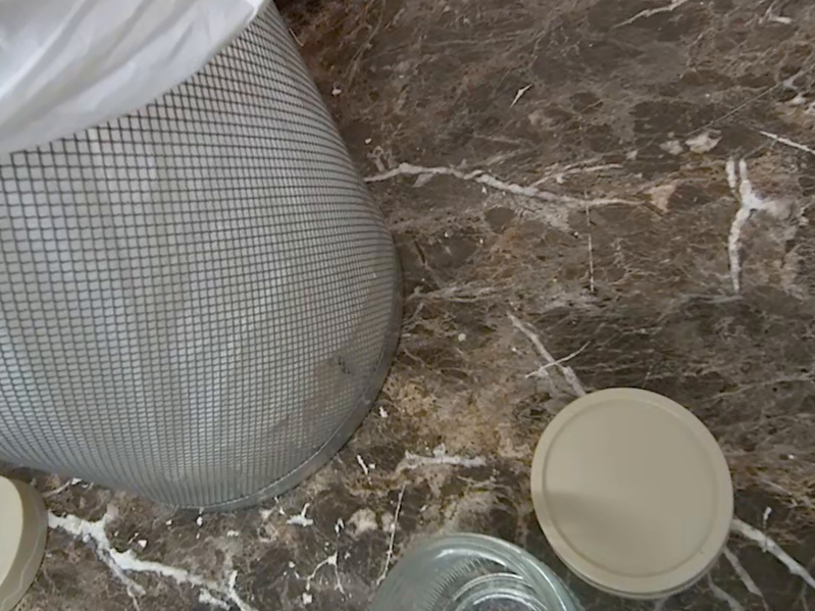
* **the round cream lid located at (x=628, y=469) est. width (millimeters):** 77
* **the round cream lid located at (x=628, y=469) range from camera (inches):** 11.4
